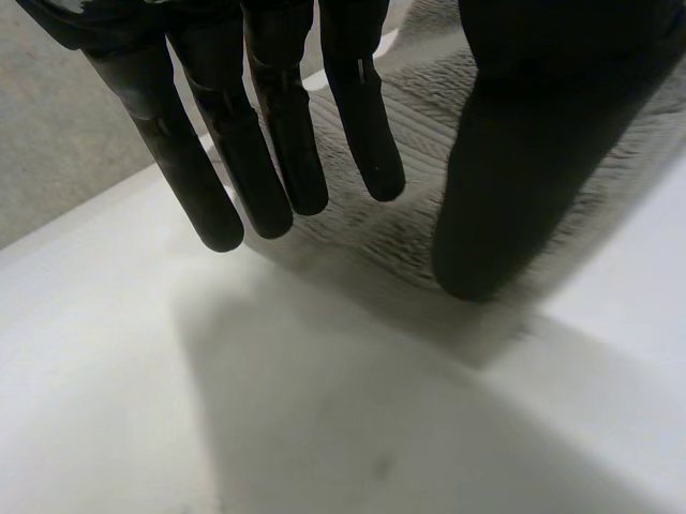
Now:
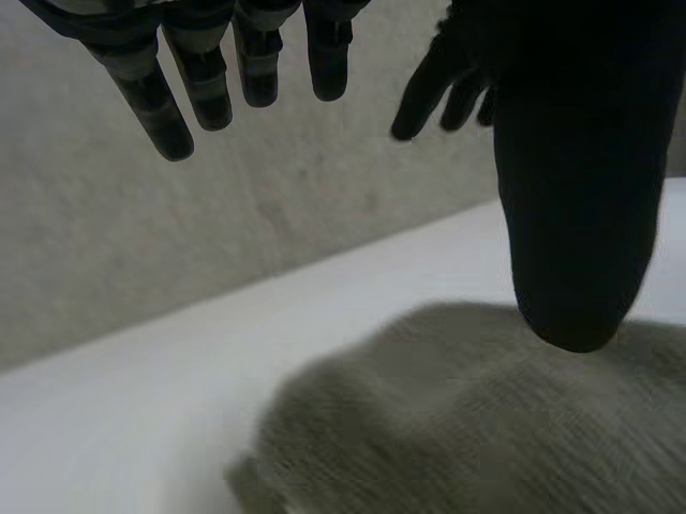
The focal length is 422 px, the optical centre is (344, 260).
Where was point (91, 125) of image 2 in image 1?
out of view
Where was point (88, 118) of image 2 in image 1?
out of view
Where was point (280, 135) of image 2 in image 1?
out of view
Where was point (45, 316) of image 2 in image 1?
[67, 158]
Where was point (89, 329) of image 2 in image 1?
[116, 167]
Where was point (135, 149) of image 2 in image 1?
out of view
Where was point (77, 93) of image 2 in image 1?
out of view
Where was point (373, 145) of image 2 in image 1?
out of view
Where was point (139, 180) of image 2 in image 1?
out of view
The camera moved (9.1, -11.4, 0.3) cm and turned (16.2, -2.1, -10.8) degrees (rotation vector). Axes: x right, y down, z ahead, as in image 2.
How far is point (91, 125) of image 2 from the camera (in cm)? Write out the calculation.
In image 1: out of view, so can't triangulate
Estimated depth ~ 56.7 cm
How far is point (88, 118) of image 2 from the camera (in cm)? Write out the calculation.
In image 1: out of view, so can't triangulate
Estimated depth ~ 56.4 cm
